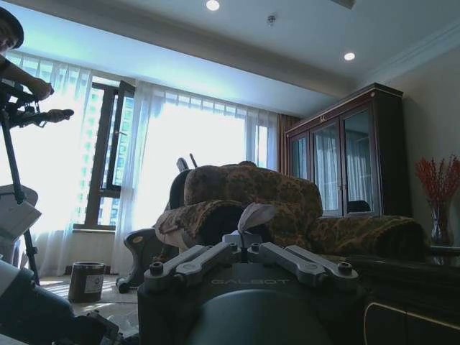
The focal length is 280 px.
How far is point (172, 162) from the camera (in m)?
3.577
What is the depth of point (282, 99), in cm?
374.3
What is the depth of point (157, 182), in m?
3.471
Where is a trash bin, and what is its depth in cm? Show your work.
Pixel: (87, 279)
Endpoints: (71, 280), (102, 285)
Size in pixels = √((102 − 71)² + (285 − 280)²) = 31 px
Physical size ≈ 20.5 cm
Distance from the camera = focal length × physical size ÷ size in pixels = 280 × 20.5 ÷ 31 = 185.2 cm
